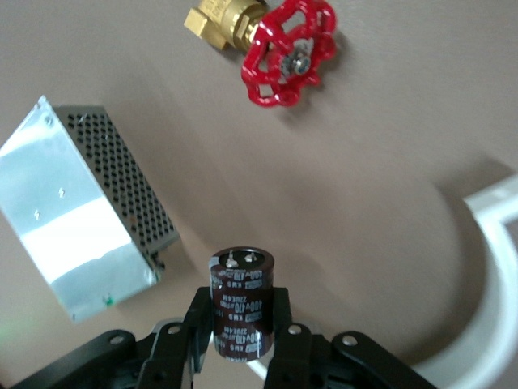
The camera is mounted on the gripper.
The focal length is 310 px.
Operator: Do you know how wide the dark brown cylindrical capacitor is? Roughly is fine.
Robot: 27 millimetres
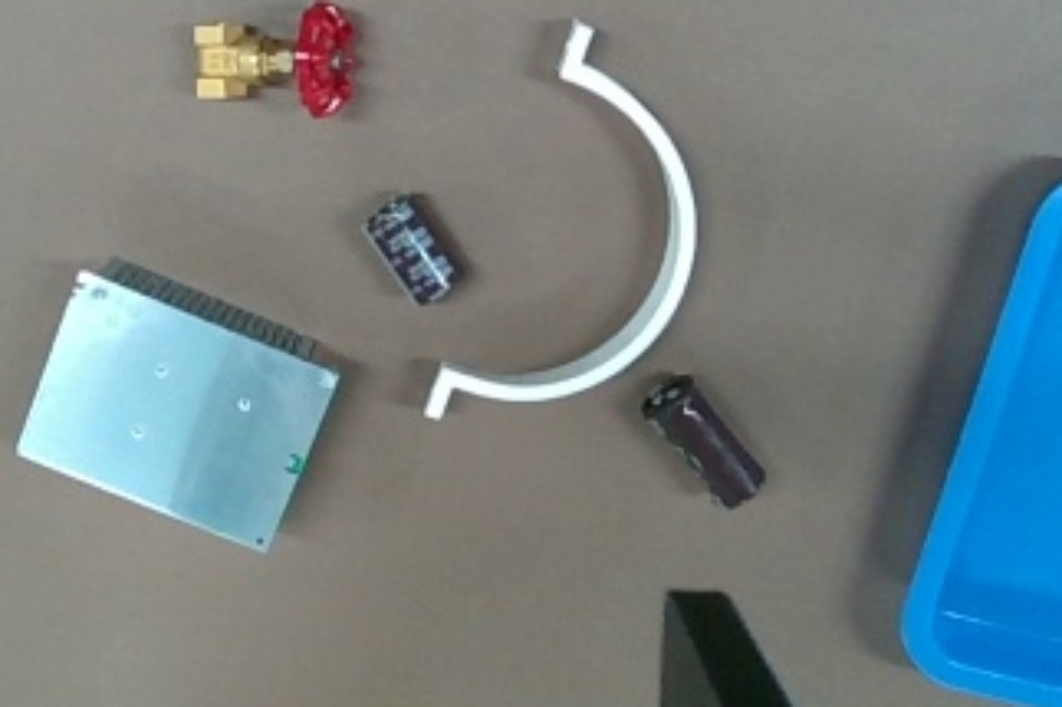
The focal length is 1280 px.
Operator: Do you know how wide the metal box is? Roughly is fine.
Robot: 133 millimetres
